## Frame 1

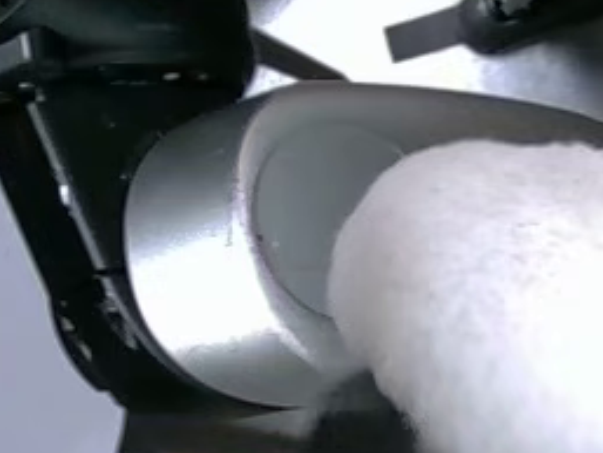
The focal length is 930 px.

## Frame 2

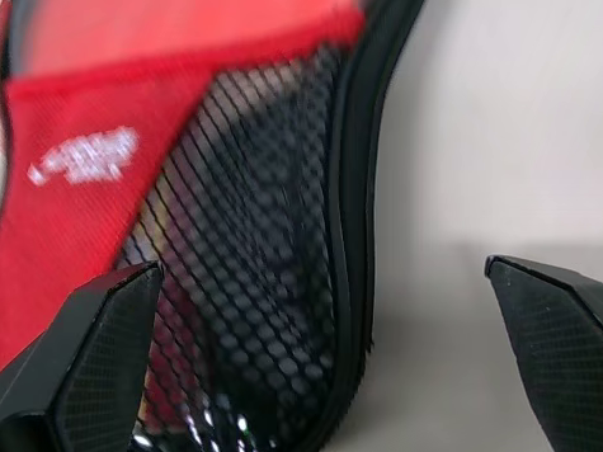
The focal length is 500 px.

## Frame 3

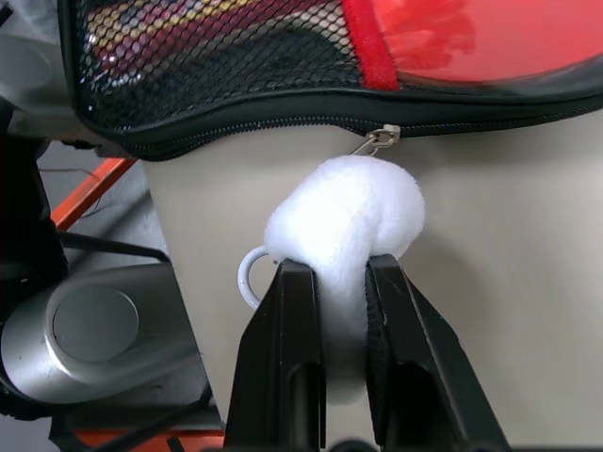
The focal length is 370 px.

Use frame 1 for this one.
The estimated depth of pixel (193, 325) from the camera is two hundred forty-one millimetres.
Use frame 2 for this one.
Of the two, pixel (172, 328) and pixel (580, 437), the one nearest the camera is pixel (580, 437).
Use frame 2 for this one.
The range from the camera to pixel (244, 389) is one hundred six millimetres.
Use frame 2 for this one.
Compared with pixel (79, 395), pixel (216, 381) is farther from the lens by forty-five millimetres.
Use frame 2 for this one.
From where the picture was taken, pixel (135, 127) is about one hundred twenty-seven millimetres away.
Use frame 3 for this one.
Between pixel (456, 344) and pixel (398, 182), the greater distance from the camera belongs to pixel (398, 182).
